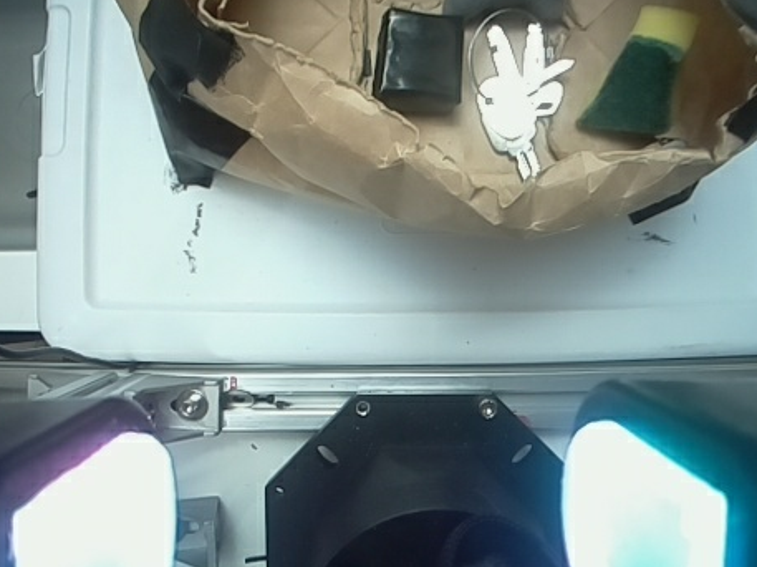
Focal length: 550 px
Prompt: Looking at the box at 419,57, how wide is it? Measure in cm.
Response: approximately 4.2 centimetres

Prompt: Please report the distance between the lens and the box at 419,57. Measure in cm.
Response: approximately 26.7 centimetres

